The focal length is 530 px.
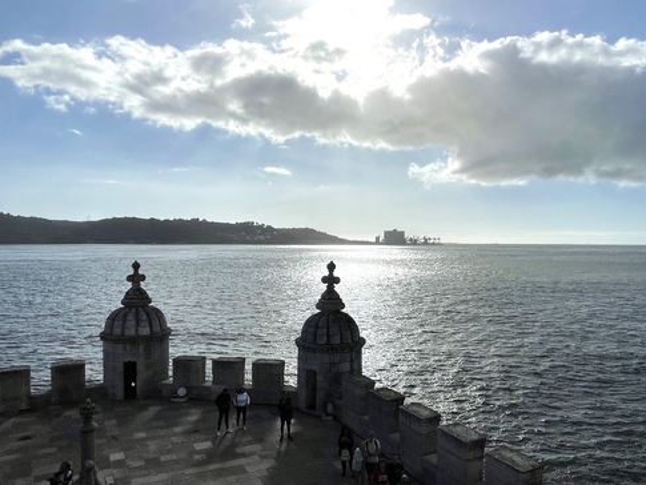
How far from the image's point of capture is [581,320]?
59.0 m

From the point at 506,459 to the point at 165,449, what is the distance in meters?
8.16

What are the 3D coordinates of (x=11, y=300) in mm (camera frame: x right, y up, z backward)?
(-44839, -8411, -79551)

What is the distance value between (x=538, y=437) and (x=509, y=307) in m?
48.6

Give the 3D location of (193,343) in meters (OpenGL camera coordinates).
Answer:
(-11.64, -9.15, -48.76)

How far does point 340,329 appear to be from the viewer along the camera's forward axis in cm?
1519

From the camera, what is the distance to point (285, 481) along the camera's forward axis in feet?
37.6

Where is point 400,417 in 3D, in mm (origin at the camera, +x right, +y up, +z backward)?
(1802, -4070, -12110)

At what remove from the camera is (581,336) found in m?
49.7

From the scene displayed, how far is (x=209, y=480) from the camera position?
1158cm

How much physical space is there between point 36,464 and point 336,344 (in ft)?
25.1

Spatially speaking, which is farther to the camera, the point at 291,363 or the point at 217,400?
the point at 291,363

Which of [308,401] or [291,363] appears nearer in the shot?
[308,401]

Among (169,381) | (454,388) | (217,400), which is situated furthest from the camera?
(454,388)

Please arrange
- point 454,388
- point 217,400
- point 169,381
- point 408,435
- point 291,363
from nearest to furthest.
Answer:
point 408,435 → point 217,400 → point 169,381 → point 454,388 → point 291,363

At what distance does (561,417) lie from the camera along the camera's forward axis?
28.2m

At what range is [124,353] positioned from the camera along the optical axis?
54.1 ft

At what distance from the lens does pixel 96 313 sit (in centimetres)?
6708

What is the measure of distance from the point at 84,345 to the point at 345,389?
132 feet

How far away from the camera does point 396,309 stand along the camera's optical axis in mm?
74365

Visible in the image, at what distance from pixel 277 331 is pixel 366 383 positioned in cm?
4300

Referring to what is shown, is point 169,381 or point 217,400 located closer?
point 217,400

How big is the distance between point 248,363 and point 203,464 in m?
28.7
